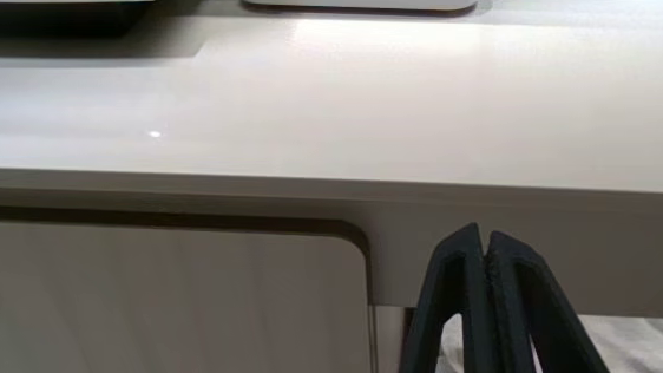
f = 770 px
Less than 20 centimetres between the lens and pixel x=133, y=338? No
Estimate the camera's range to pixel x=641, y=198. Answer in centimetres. Roughly 40.6 centimetres
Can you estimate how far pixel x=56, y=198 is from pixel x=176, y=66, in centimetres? Roughly 13.2 centimetres
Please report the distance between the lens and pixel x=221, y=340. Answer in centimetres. Roughly 51.6 centimetres
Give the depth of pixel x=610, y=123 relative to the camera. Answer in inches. Roughly 18.2 inches
